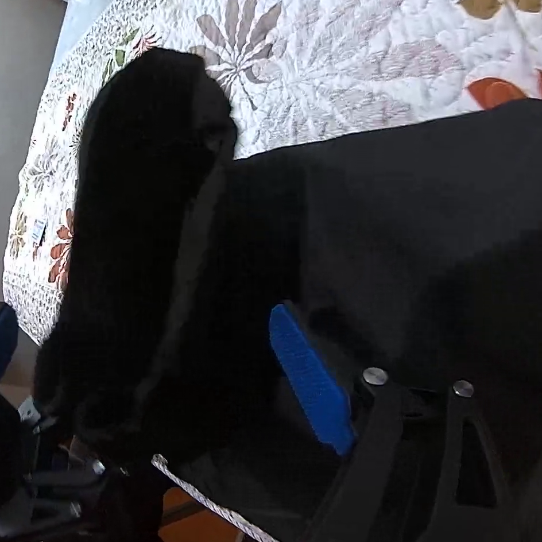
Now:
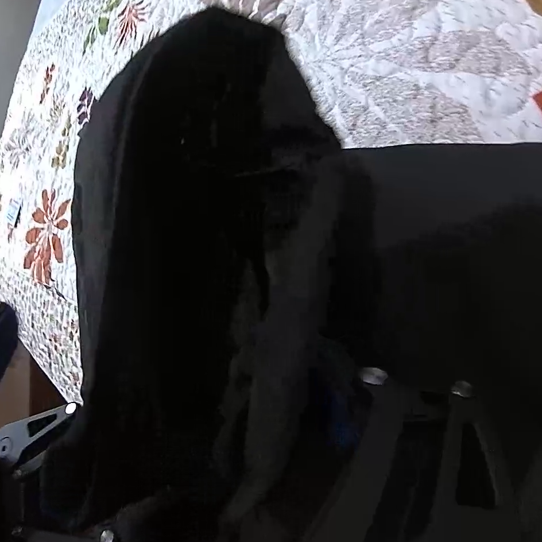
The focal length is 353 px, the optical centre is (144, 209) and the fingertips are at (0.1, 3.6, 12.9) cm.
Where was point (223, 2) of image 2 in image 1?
[222, 34]
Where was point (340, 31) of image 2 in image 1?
[313, 55]
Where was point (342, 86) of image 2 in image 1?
[314, 101]
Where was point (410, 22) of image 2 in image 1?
[367, 41]
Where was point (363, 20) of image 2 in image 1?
[331, 44]
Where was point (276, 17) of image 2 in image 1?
[264, 46]
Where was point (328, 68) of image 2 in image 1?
[303, 86]
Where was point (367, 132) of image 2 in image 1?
[333, 135]
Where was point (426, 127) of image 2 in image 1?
[379, 125]
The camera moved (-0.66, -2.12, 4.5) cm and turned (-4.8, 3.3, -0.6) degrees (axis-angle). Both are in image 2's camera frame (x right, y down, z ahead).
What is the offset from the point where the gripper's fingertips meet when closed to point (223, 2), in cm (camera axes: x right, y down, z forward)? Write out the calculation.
In image 1: (222, 34)
Lens distortion: too large to triangulate
Depth by eye: about 26.7 cm
Right of the camera: about 7.0 cm
Down from the camera: about -18.3 cm
Offset = (right, down, depth) - fingertips = (7.0, -18.3, 26.7) - (0.1, 3.6, 12.9) = (6.9, -21.9, 13.8) cm
Between the fingers? no
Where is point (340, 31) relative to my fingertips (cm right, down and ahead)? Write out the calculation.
In image 1: (313, 55)
Lens distortion: too large to triangulate
Depth by eye: about 16.6 cm
Right of the camera: about 11.7 cm
Down from the camera: about -10.6 cm
Offset = (right, down, depth) - fingertips = (11.7, -10.6, 16.6) - (0.1, 3.6, 12.9) = (11.6, -14.2, 3.7) cm
Between the fingers? no
